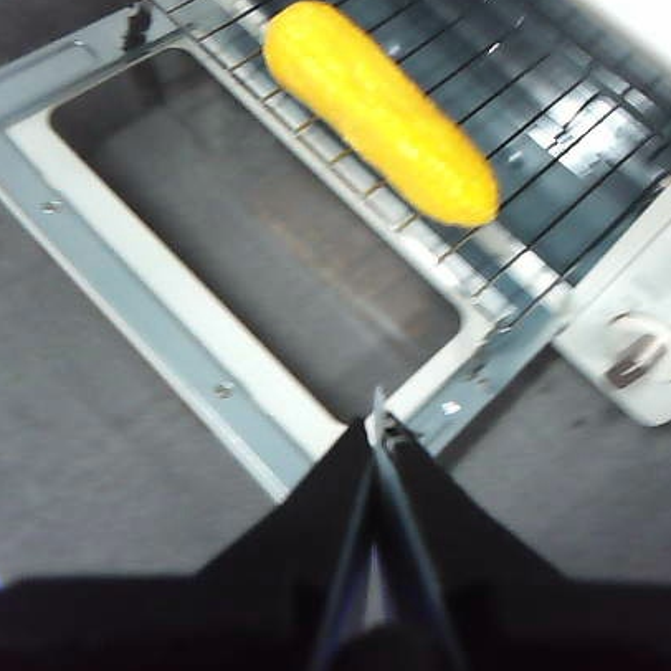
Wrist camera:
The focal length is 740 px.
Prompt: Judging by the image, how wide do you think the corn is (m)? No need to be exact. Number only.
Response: 0.04

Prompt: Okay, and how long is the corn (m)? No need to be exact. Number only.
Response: 0.13

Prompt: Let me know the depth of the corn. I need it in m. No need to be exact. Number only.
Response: 0.33

